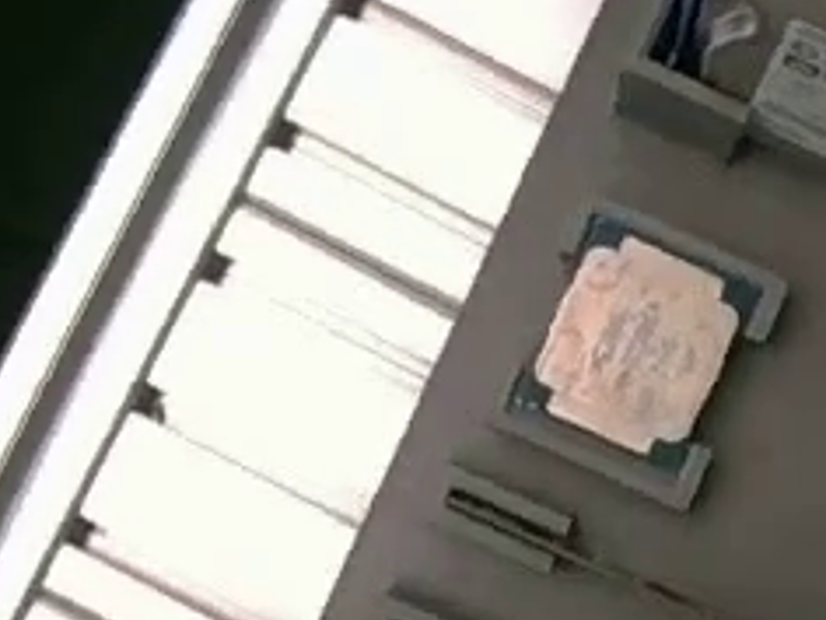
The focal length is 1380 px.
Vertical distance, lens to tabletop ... 37.1 cm.
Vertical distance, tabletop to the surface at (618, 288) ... 2.3 cm.
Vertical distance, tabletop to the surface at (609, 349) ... 2.3 cm.
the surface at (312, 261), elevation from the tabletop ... 0.0 cm.
